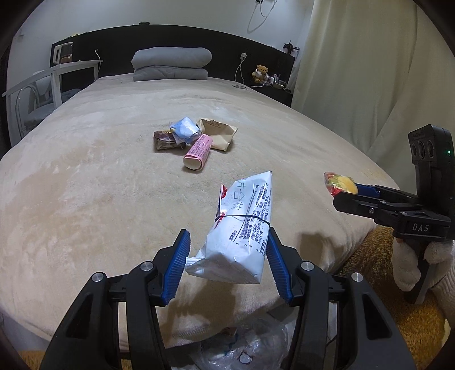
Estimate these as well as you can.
width across the pink roll: 30 millimeters
distance camera to the bed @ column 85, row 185: 198 millimeters
lens-to-pink roll distance: 262 millimeters
